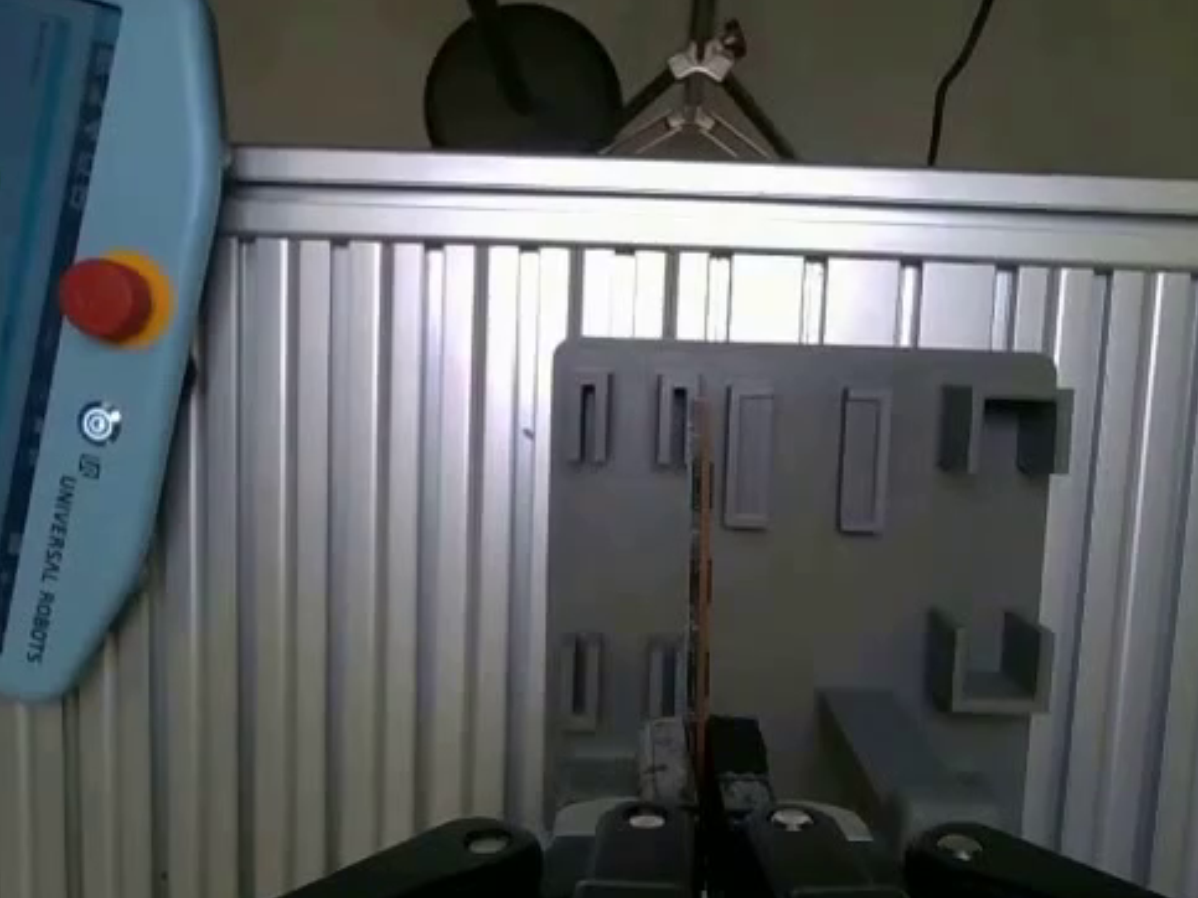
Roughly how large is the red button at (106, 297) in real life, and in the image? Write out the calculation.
Real size ~ 2.9 cm
Opposite edges: (106, 261), (106, 341)
Apparent size = 341 - 261 = 80 px
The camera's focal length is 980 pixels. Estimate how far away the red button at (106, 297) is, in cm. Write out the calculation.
Depth = focal length * real size / apparent size = 980 * 2.9 / 80 = 35.5 cm
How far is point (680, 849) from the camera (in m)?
0.112
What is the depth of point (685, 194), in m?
0.403
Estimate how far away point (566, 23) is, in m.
1.147
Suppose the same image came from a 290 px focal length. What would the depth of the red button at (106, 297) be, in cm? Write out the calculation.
Depth = focal length * real size / apparent size = 290 * 2.9 / 80 = 10.5 cm
